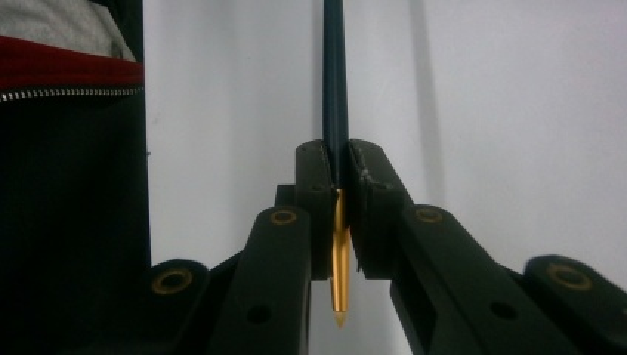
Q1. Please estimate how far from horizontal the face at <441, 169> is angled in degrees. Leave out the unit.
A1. 0

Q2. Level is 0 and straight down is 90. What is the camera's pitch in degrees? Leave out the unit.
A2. 76

